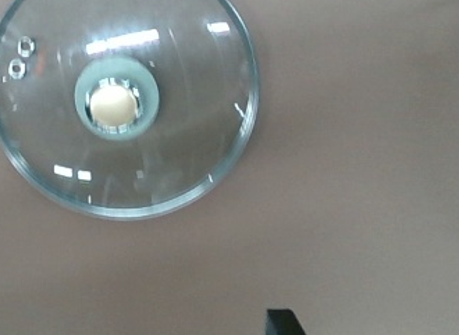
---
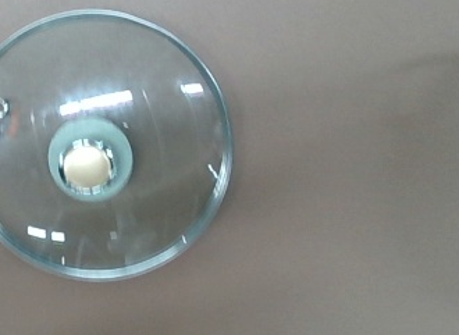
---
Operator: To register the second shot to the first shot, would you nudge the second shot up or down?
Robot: up
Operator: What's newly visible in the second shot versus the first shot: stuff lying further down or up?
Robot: up
